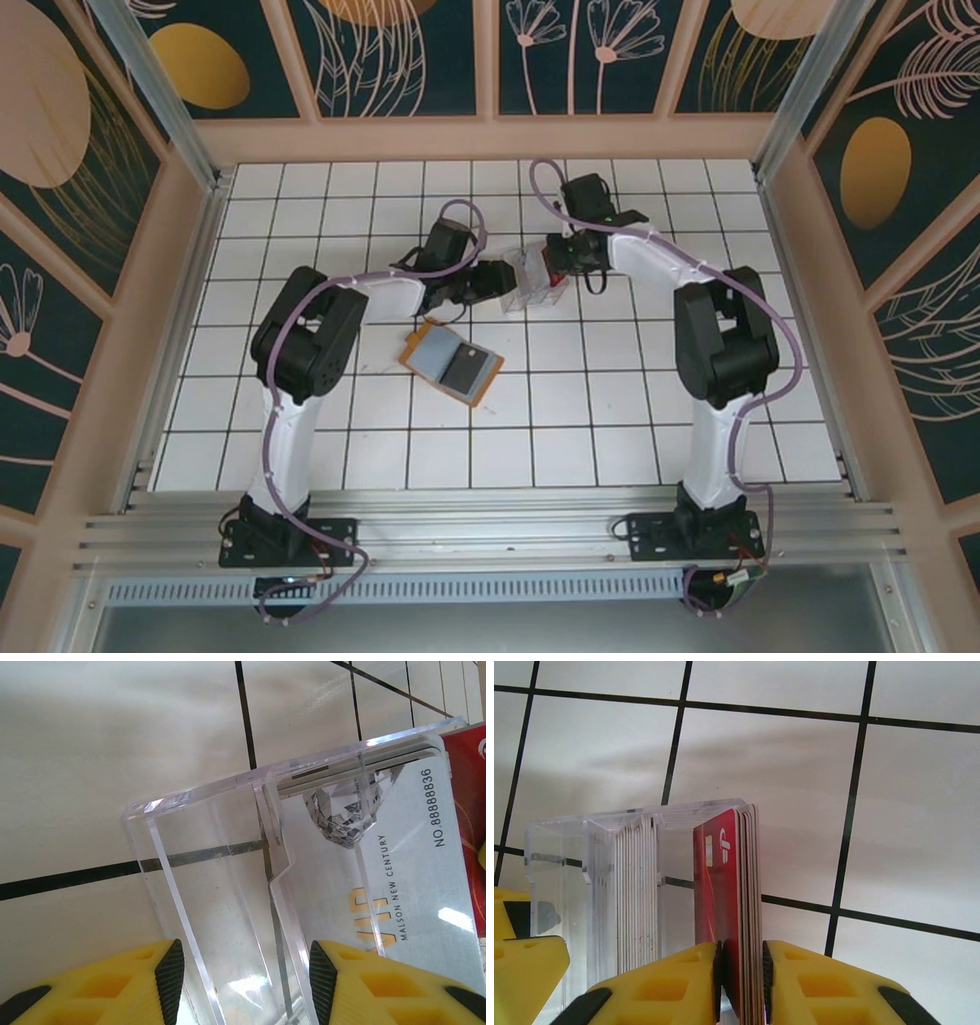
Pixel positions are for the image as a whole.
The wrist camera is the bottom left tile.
What is the forward (approach-axis) distance from the jaw tips to the red card seen at column 467, row 760?

41 millimetres.

Determine the left-right offset of the case seen at column 205, row 881 from the fingertips.

Left 15 millimetres.

What's the along-axis gap between the gripper tips and the case seen at column 205, row 881?

23 millimetres.

Which direction and how far sideways to align the fingertips with the red card seen at column 467, row 760?

Right 79 millimetres.

In this wrist-cam shot, should you move up or down to point straight at the case seen at column 205, row 881?

Up.

